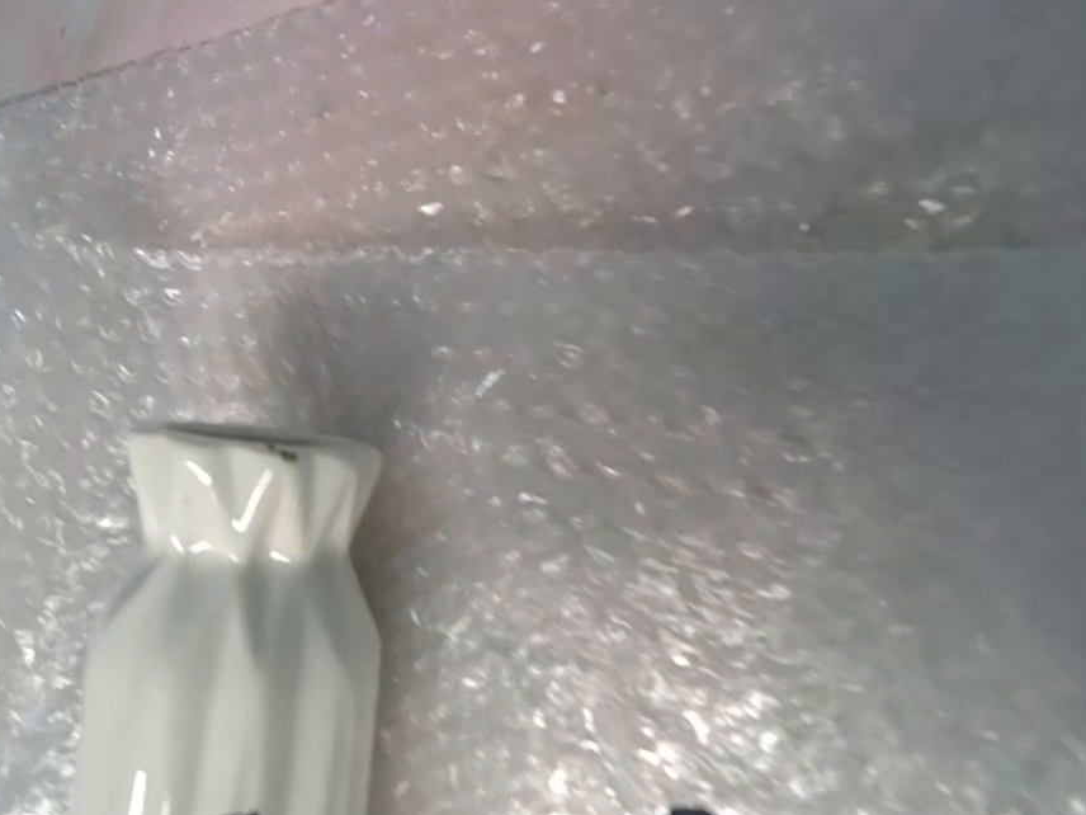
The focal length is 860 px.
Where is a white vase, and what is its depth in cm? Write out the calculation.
Pixel: (232, 664)
Edge pixels: (80, 742), (368, 775)
Apparent size = √((368 - 80)² + (775 - 742)²) = 290 px
Physical size ≈ 5.7 cm
Distance from the camera = focal length × physical size / apparent size = 860 × 5.7 / 290 = 16.9 cm
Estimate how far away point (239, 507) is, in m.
0.165
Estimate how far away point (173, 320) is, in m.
0.239
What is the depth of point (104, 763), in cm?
16.6
